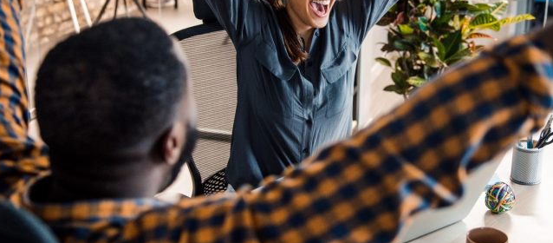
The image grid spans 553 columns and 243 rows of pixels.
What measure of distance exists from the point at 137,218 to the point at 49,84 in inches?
5.6

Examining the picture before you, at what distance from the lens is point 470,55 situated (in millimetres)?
2679

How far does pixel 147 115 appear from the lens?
26.2 inches

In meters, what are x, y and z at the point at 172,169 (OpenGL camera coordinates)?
(-0.10, -0.05, -0.74)

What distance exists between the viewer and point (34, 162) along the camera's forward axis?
0.81m

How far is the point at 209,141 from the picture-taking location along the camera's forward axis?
243cm

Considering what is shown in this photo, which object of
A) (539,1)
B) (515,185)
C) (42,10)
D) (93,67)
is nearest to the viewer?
(93,67)

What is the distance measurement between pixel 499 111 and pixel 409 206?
93 mm

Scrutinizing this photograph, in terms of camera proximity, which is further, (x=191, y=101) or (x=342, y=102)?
(x=342, y=102)

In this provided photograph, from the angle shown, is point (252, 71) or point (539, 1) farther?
point (539, 1)

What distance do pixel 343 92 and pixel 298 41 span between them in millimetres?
197

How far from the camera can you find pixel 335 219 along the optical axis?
0.56 meters

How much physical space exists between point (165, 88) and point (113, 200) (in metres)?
0.12

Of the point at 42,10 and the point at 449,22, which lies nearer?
the point at 449,22

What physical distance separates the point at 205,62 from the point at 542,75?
1.87 meters

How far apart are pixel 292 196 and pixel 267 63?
1427 mm

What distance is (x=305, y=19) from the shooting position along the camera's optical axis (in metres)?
2.08

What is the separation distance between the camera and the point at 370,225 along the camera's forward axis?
1.83ft

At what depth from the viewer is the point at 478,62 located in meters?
0.54

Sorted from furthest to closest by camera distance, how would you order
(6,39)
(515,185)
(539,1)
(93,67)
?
1. (539,1)
2. (515,185)
3. (6,39)
4. (93,67)

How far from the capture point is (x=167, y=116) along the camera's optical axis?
0.68 meters

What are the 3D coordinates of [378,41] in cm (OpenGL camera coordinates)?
(63, 50, -467)

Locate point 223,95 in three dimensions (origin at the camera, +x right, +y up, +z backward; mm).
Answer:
(-166, 81, -2415)
